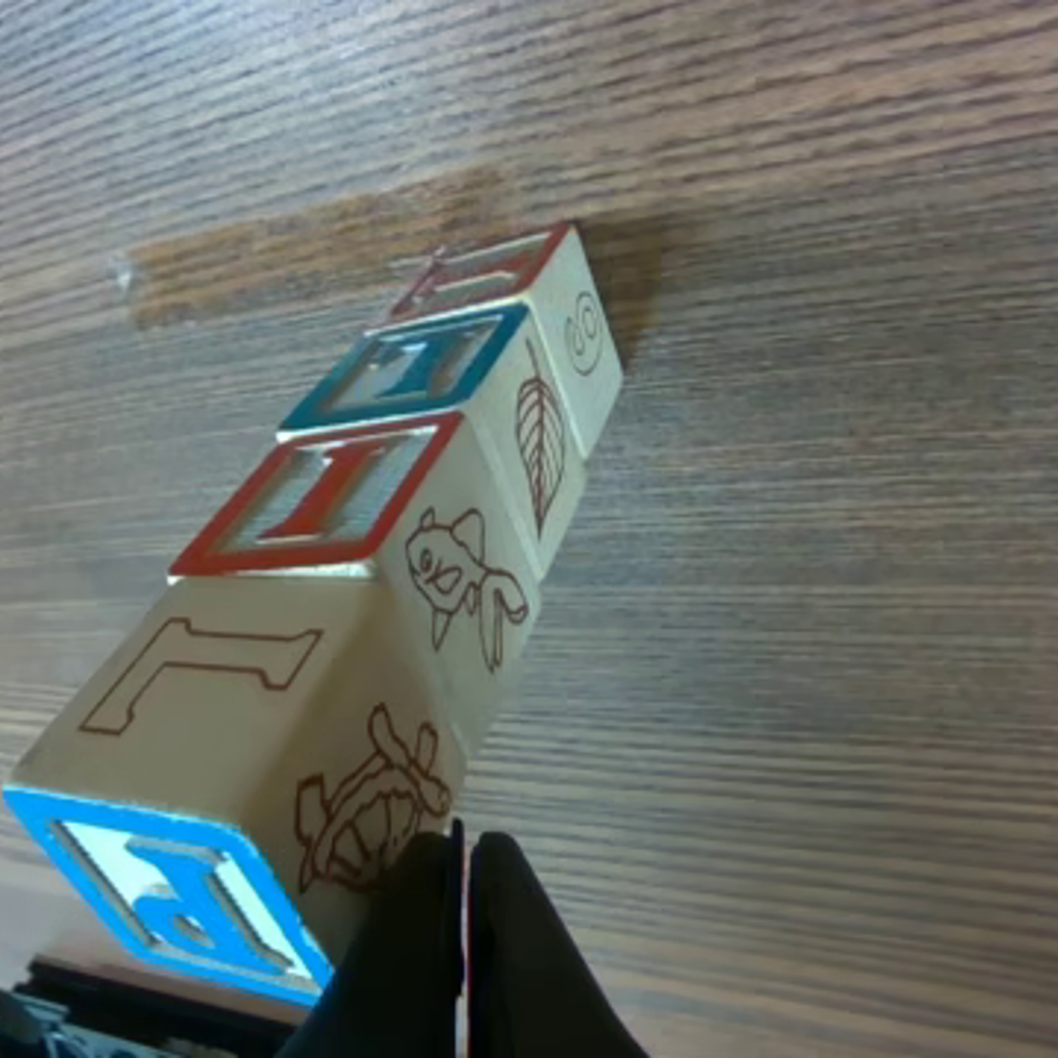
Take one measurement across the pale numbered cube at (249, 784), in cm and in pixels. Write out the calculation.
Real span ~ 4.3 cm
Opposite edges: (117, 935), (401, 613)
Apparent span = sqrt((401 - 117)**2 + (935 - 613)**2) = 429 px
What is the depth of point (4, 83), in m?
0.18
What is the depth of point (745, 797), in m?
0.23
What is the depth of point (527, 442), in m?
0.13
